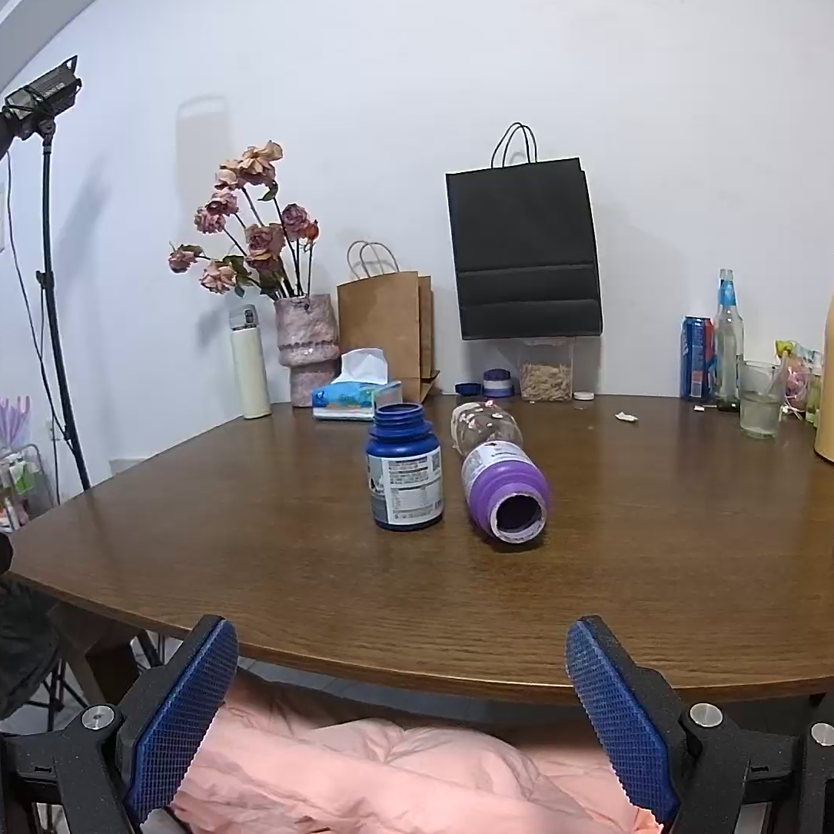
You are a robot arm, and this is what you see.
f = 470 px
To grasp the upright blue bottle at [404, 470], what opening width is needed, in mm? 60 millimeters.
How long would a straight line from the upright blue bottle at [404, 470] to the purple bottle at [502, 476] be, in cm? 8.0 centimeters.
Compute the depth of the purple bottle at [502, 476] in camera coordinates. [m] 0.344 meters.
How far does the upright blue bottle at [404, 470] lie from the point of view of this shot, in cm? 37.8 centimeters.
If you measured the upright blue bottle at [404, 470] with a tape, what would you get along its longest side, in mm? 104 millimeters.
